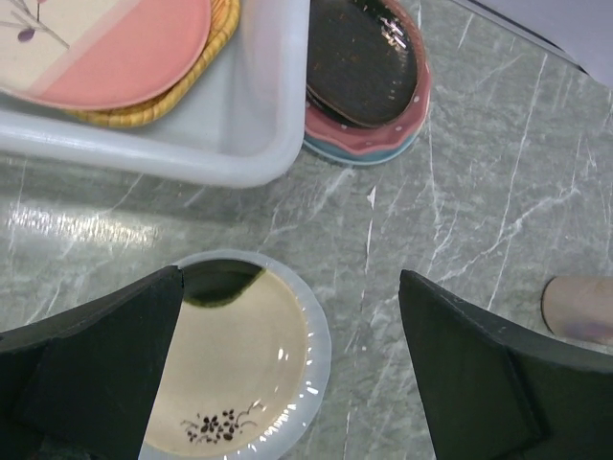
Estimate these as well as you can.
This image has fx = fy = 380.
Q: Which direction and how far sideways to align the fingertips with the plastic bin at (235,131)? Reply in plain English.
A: Relative to the jaws, the side-to-side position of the plastic bin at (235,131) is 2.4 inches to the left.
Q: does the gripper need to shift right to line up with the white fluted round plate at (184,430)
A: no
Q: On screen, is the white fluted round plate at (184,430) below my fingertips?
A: Yes.
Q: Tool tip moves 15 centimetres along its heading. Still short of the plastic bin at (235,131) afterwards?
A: yes
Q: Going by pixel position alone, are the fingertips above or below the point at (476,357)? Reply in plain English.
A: The fingertips appear above the point at (476,357) in the image.
